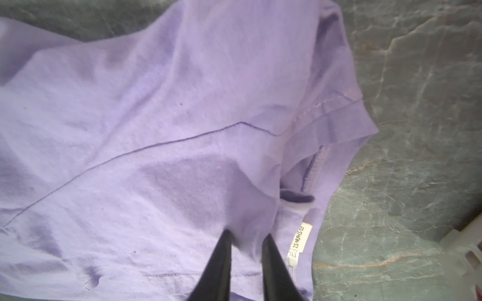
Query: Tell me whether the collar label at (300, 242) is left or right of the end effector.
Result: Looks like right.
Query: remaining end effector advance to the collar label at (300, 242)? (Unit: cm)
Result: 3.0 centimetres from the fingertips.
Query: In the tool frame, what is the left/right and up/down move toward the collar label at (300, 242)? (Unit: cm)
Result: Shift 4.5 centimetres to the right and 4.1 centimetres down.
